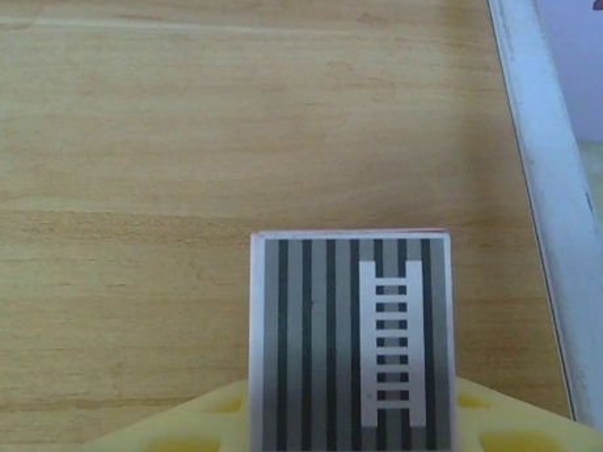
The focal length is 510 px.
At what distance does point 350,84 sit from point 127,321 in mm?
90

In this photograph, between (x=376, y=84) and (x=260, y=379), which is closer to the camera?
(x=260, y=379)

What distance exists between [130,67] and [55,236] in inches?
2.29

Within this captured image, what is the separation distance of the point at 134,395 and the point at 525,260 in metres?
0.095

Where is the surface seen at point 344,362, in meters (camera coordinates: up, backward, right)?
(-0.017, -0.066, 0.005)

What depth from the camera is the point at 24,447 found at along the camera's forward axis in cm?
10.6

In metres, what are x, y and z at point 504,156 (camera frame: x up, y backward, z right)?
(0.019, -0.139, 0.057)

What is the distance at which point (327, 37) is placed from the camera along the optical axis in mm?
162

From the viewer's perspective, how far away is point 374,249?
6.9cm

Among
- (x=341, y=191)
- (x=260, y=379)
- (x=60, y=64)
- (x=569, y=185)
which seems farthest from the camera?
(x=60, y=64)

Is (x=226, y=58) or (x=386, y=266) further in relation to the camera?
(x=226, y=58)

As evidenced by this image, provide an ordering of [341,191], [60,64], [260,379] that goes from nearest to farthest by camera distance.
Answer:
[260,379]
[341,191]
[60,64]

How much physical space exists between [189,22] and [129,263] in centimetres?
8.6

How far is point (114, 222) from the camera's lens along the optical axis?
0.430ft

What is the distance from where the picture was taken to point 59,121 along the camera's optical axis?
0.147 meters

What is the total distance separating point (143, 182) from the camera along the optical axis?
0.137 metres

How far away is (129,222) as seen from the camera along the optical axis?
0.429ft

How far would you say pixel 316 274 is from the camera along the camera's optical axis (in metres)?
0.068

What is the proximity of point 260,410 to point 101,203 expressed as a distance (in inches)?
3.44

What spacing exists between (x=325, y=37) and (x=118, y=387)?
117mm

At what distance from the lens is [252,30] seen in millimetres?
164

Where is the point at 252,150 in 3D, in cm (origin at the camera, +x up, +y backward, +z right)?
(2.1, -14.1, -1.3)

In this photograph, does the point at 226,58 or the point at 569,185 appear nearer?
the point at 569,185
